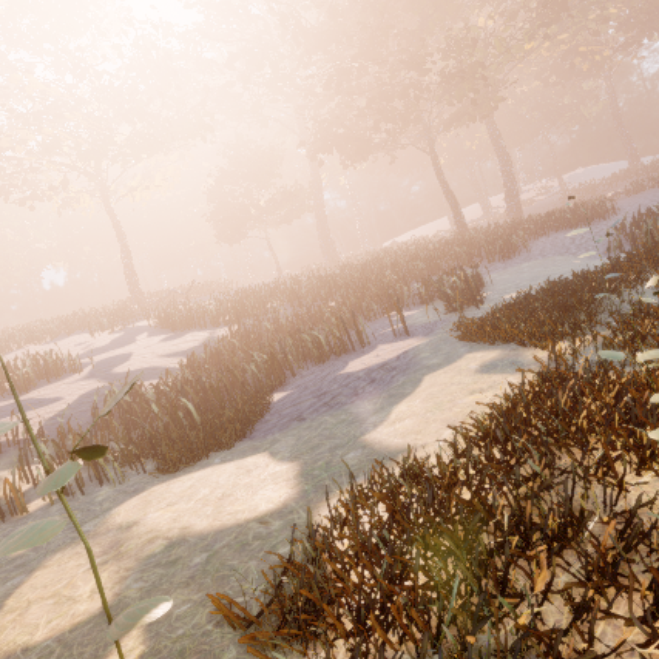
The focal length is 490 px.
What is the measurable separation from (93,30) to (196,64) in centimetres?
765

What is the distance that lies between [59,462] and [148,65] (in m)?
30.2

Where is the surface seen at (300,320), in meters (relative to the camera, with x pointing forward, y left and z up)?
(22.61, 1.37, 0.43)

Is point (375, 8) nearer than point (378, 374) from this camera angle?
No

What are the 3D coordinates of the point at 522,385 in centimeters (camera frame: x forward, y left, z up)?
(663, -255, -73)

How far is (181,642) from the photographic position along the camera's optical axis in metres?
4.20

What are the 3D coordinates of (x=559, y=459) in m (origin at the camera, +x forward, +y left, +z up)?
(4.94, -2.25, -1.27)

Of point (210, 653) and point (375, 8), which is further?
point (375, 8)

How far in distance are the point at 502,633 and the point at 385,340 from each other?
1215 cm

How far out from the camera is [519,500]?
4.16m

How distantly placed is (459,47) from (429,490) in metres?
33.7

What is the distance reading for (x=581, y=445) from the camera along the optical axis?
4.86m

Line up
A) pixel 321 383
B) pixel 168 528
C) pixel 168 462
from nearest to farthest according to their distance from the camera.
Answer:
1. pixel 168 528
2. pixel 168 462
3. pixel 321 383

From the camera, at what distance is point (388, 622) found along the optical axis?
3444mm

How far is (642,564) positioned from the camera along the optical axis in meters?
3.35

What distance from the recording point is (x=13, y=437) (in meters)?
13.7

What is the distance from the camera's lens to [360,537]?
448cm

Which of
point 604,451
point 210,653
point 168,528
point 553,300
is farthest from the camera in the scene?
point 553,300

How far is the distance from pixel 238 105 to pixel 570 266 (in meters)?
34.0

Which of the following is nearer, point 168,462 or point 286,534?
point 286,534

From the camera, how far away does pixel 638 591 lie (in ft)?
10.1

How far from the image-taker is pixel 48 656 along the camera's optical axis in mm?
4691

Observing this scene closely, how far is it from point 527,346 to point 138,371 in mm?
15812
